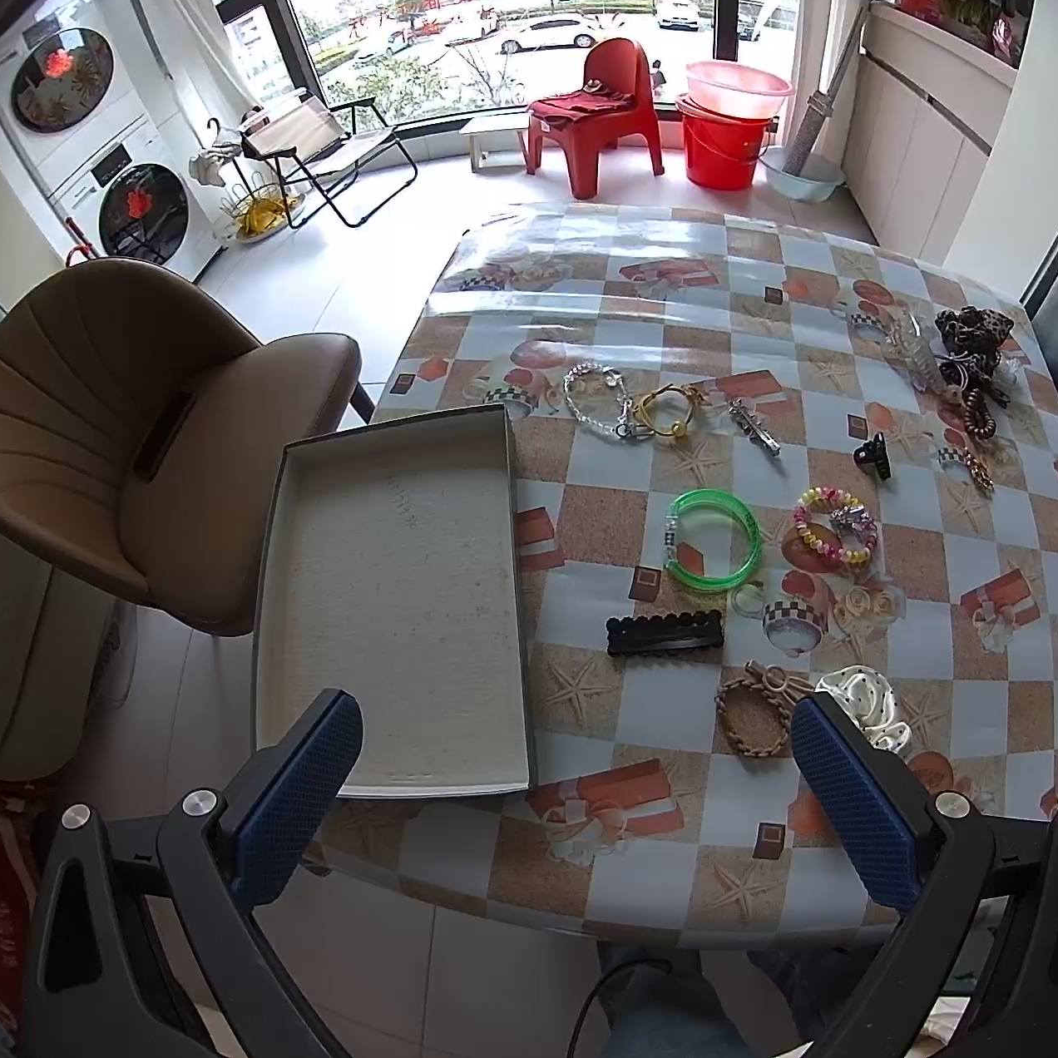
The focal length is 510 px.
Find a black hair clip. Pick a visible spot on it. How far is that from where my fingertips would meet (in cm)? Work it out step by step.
Where the fingertips would meet: pixel (573, 679), depth ≈ 13.1 cm
Black hair clip: pixel (664, 633), depth ≈ 35.2 cm
Ahead = object depth − fingertip depth = 35.2 − 13.1 = 22.1 cm
Right of the fingertips ≈ 6.4 cm
Down from the fingertips ≈ 2.6 cm
Straight-line distance = √(ahead² + right² + down²) = √(22.1² + 6.4² + 2.6²) = 23.2 cm
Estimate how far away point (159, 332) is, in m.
0.603
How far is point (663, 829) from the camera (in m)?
0.301
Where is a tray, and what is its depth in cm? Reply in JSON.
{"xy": [394, 577], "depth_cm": 38.4}
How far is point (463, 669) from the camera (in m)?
0.354
